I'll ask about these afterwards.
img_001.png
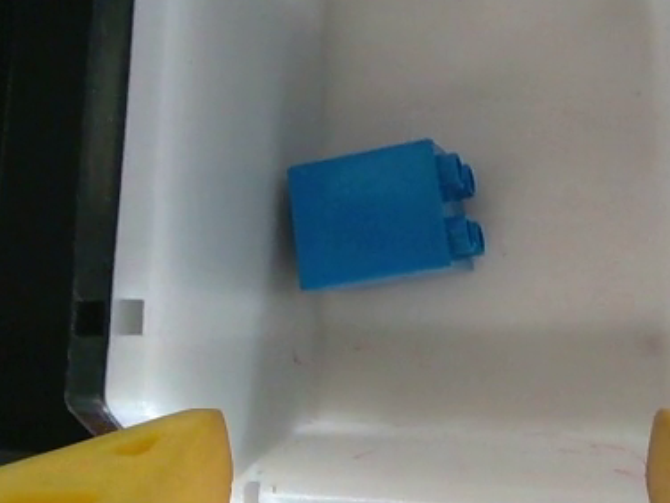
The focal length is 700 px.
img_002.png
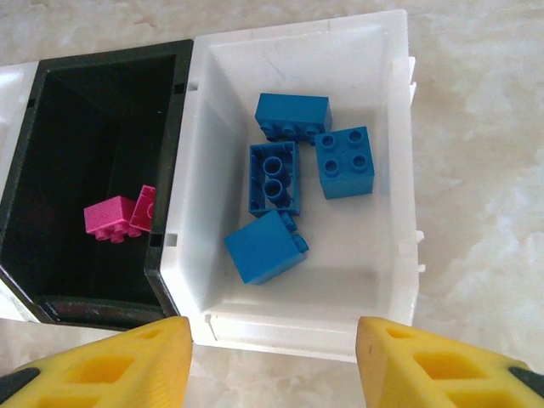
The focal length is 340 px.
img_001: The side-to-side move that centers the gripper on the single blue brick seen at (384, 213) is 1.3 cm left.
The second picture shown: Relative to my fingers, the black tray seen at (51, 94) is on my left.
